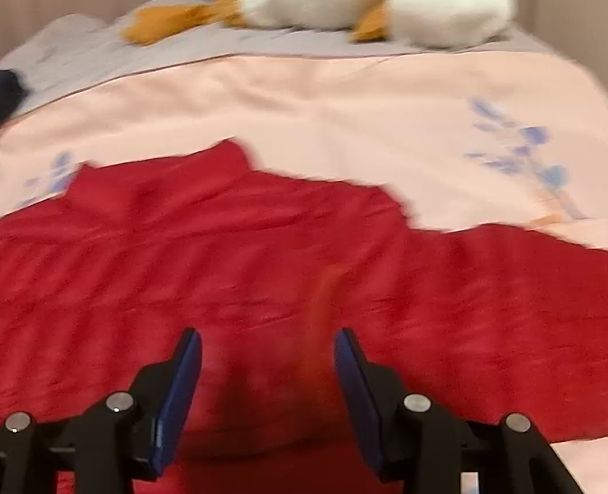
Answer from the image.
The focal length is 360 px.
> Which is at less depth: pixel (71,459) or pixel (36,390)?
pixel (71,459)
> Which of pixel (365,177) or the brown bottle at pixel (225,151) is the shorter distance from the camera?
not in frame
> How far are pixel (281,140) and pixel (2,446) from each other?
33.0 cm
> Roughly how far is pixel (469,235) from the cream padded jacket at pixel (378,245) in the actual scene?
cream padded jacket not found
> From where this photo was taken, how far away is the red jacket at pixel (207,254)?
21.1 cm
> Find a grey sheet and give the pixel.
(173,49)
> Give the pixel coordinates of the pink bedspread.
(323,109)
